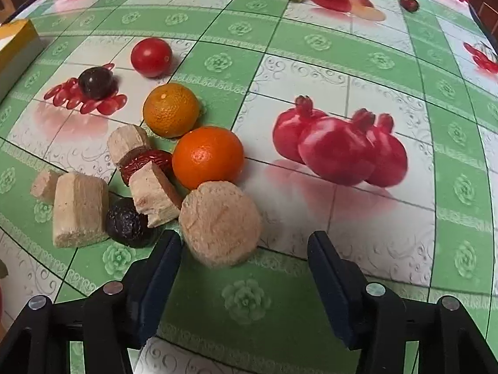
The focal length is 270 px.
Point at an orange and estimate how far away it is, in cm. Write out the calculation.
Position in the image: (210, 154)
Edge pixels: (172, 162), (243, 150)
Size in pixels = sqrt((243 - 172)^2 + (162 - 150)^2) = 72 px
True size ≈ 3.4 cm
Distance from the camera = focal length * true size / size in pixels = 270 * 3.4 / 72 = 12.8 cm
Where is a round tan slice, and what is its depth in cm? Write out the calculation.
Position in the image: (220, 220)
Edge pixels: (201, 184), (239, 262)
Size in pixels = sqrt((239 - 201)^2 + (262 - 184)^2) = 87 px
True size ≈ 3.6 cm
Distance from the camera = focal length * true size / size in pixels = 270 * 3.6 / 87 = 11.2 cm
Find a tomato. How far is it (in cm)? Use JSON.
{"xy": [151, 56], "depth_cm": 16.9}
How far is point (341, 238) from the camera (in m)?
0.128
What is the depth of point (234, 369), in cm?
9.8
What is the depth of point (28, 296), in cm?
10.9
